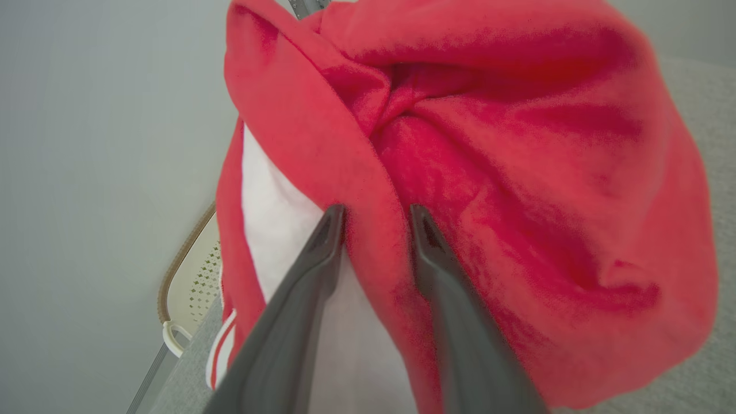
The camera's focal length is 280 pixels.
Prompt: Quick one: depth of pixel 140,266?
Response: 41.2 centimetres

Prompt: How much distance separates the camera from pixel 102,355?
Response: 38.8 centimetres

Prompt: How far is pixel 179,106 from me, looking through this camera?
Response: 40.4 centimetres

